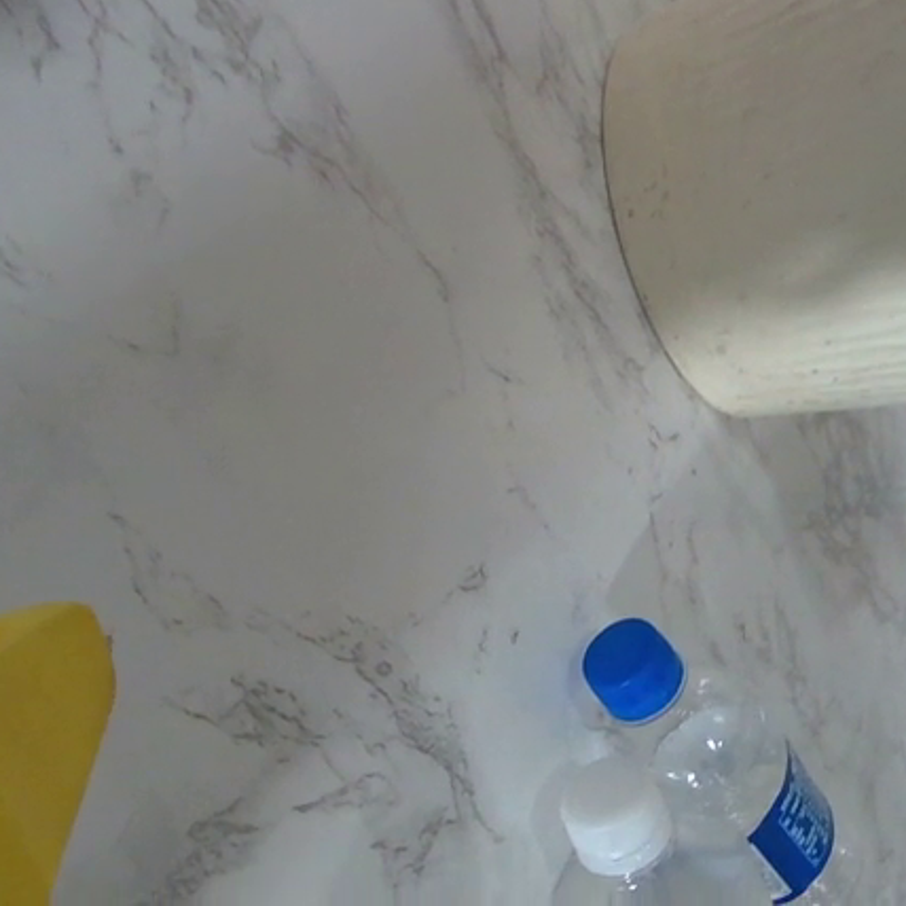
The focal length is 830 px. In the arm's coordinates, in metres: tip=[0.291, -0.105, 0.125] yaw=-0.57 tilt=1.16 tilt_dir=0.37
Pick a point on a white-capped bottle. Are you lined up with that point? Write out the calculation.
White-capped bottle: at (737, 784)
Spot straight below the gripper: (55, 648)
Error right in the image ≈ 0.205 m
Error up in the image ≈ -0.038 m
Image right, in the arm's axes = (cos(yaw), sin(yaw)) = (cos(-0.57), sin(-0.57)) = (0.842, -0.540)
Image up, in the arm's axes = (-sin(yaw), cos(yaw)) = (0.540, 0.842)
Move = error right × image right + error up × image up = 0.205 × (0.842, -0.540) + (-0.038) × (0.540, 0.842) = (0.152, -0.143) m
Goal = tip + move = (0.291, -0.105) + (0.152, -0.143) = (0.443, -0.248) m
Distance to move = √(0.152² + (-0.143)²) = 0.209 m
Lined up (within 0.02 m)? 0.209 ≥ 0.02, so no
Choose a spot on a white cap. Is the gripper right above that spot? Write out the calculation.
White cap: at (614, 811)
Spot straight below the gripper: (55, 648)
Error right in the image ≈ 0.147 m
Error up in the image ≈ -0.041 m
Image right, in the arm's axes = (cos(yaw), sin(yaw)) = (cos(-0.57), sin(-0.57)) = (0.842, -0.540)
Image up, in the arm's axes = (-sin(yaw), cos(yaw)) = (0.540, 0.842)
Move = error right × image right + error up × image up = 0.147 × (0.842, -0.540) + (-0.041) × (0.540, 0.842) = (0.102, -0.114) m
Goal = tip + move = (0.291, -0.105) + (0.102, -0.114) = (0.393, -0.219) m
Distance to move = √(0.102² + (-0.114)²) = 0.153 m
Lined up (within 0.02 m)? 0.153 ≥ 0.02, so no
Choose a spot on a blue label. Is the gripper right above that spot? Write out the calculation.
Blue label: at (794, 837)
Spot straight below the gripper: (55, 648)
Error right in the image ≈ 0.230 m
Error up in the image ≈ -0.057 m
Image right, in the arm's axes = (cos(yaw), sin(yaw)) = (cos(-0.57), sin(-0.57)) = (0.842, -0.540)
Image up, in the arm's axes = (-sin(yaw), cos(yaw)) = (0.540, 0.842)
Move = error right × image right + error up × image up = 0.230 × (0.842, -0.540) + (-0.057) × (0.540, 0.842) = (0.163, -0.172) m
Goal = tip + move = (0.291, -0.105) + (0.163, -0.172) = (0.454, -0.277) m
Distance to move = √(0.163² + (-0.172)²) = 0.237 m
Lined up (within 0.02 m)? 0.237 ≥ 0.02, so no
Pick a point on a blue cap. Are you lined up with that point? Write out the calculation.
Blue cap: at (633, 667)
Spot straight below the gripper: (55, 648)
Error right in the image ≈ 0.164 m
Error up in the image ≈ -0.002 m
Image right, in the arm's axes = (cos(yaw), sin(yaw)) = (cos(-0.57), sin(-0.57)) = (0.842, -0.540)
Image up, in the arm's axes = (-sin(yaw), cos(yaw)) = (0.540, 0.842)
Move = error right × image right + error up × image up = 0.164 × (0.842, -0.540) + (-0.002) × (0.540, 0.842) = (0.137, -0.090) m
Goal = tip + move = (0.291, -0.105) + (0.137, -0.090) = (0.428, -0.195) m
Distance to move = √(0.137² + (-0.090)²) = 0.164 m
Lined up (within 0.02 m)? 0.164 ≥ 0.02, so no
